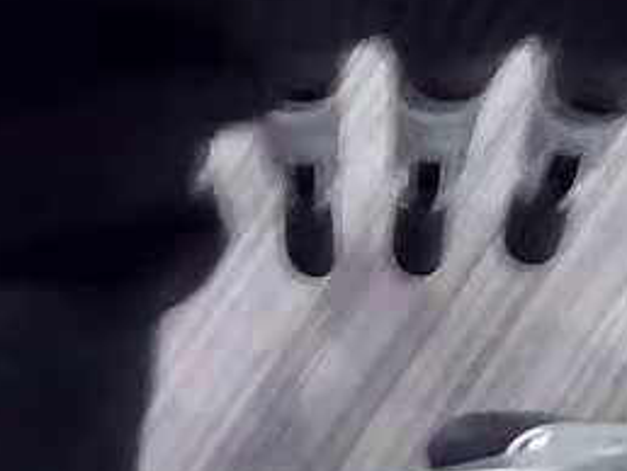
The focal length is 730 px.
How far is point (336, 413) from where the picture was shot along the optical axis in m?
0.61

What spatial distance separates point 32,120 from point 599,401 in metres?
0.59

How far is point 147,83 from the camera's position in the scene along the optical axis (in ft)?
0.18

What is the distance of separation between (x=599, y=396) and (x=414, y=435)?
0.15 m

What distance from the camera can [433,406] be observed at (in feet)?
1.95

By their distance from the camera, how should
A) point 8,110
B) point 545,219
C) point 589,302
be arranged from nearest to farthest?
point 8,110
point 545,219
point 589,302

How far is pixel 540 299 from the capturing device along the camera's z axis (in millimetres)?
611

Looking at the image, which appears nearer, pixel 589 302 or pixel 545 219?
pixel 545 219

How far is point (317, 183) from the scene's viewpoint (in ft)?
0.60

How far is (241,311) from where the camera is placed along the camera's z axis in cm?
65.8

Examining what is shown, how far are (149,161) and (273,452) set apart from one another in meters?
0.58

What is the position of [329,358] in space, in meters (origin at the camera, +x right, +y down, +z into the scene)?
(0.014, 0.106, 0.626)

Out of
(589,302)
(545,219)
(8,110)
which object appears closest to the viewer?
(8,110)

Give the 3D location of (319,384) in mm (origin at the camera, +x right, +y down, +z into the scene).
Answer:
(5, 128, 619)

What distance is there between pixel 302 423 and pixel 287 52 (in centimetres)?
57.2

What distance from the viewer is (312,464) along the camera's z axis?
23.44 inches

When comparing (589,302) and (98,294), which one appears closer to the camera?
(98,294)

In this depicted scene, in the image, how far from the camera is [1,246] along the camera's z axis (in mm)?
53

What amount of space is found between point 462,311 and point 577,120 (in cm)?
50.1

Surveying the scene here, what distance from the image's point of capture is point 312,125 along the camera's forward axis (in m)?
0.15

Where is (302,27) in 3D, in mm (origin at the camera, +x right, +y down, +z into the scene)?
(-1, -17, 66)

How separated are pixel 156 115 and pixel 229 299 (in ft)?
2.02
